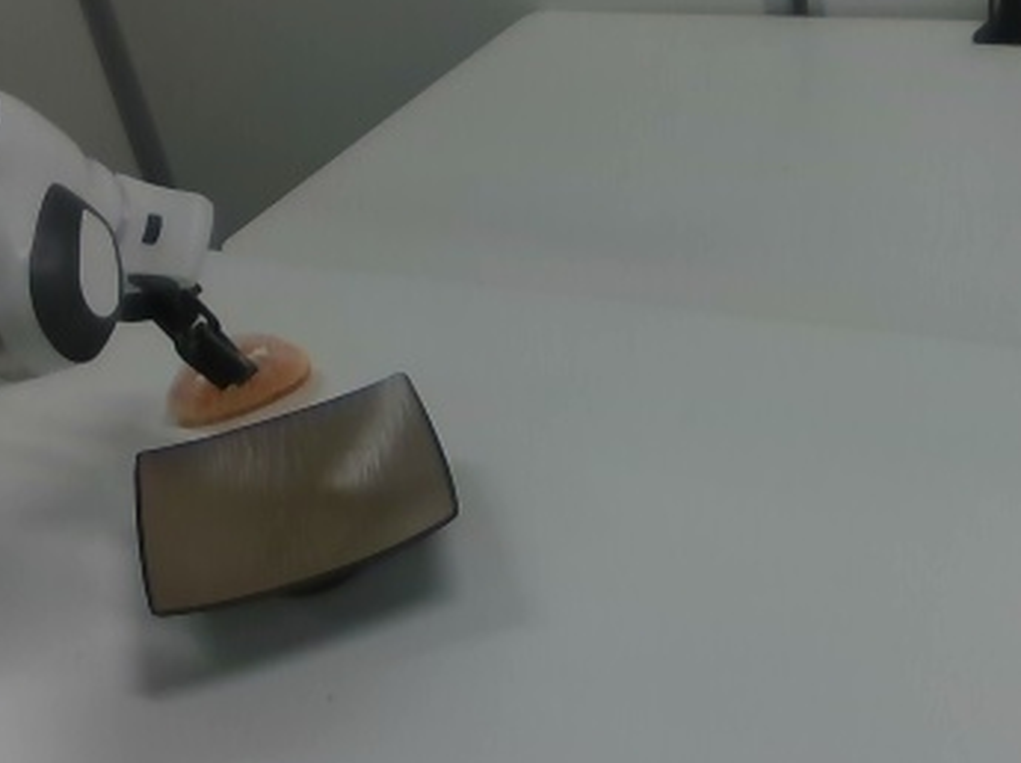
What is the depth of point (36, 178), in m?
1.124
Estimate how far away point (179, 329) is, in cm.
131.2
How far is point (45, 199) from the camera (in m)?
1.125
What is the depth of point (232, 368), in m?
1.343
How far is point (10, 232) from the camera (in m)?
1.101
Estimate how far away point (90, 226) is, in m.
1.139
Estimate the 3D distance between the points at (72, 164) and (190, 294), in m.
0.190
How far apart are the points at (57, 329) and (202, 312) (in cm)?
23.8
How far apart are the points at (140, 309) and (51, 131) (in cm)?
17.3
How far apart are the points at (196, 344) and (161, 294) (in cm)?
4.4
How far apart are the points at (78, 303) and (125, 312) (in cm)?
17.5
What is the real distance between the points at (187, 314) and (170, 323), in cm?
1.4
